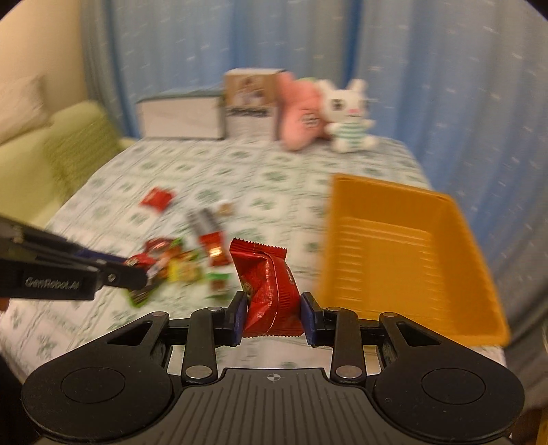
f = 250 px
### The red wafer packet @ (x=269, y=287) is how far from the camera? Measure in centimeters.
13.1 cm.

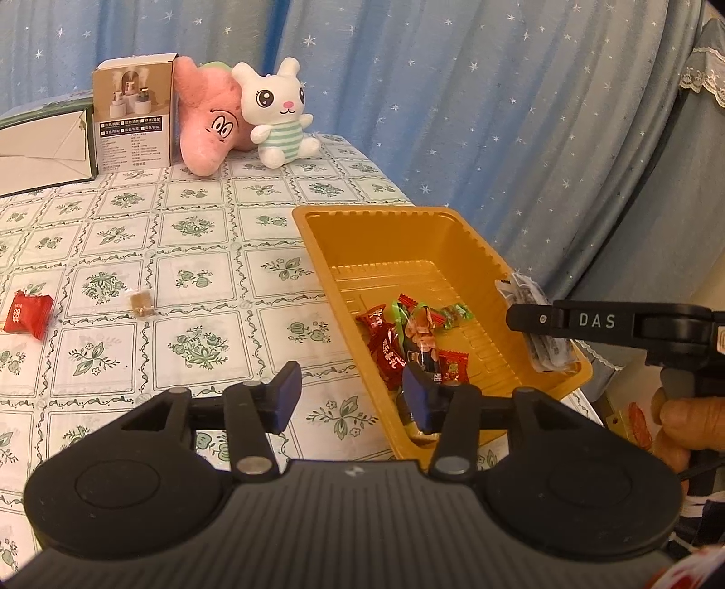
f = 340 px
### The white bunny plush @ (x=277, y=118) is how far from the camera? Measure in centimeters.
47.8 cm.

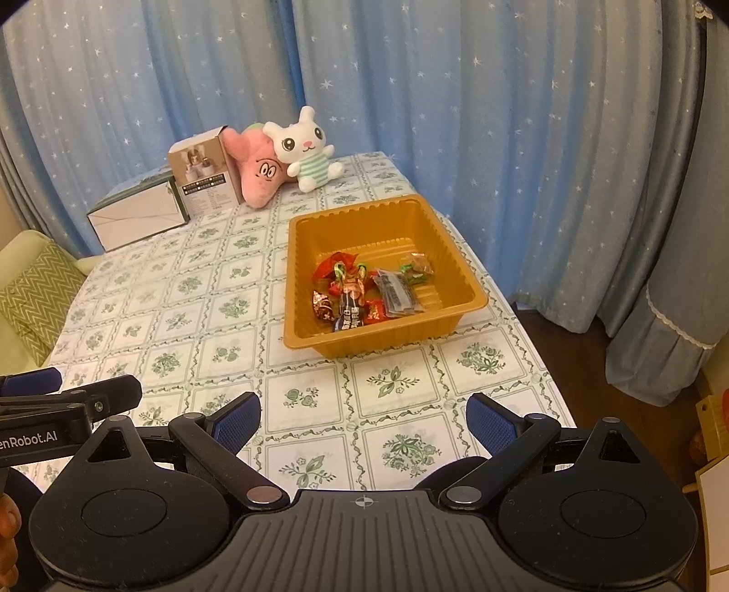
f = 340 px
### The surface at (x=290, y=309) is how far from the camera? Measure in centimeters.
37.1 cm.

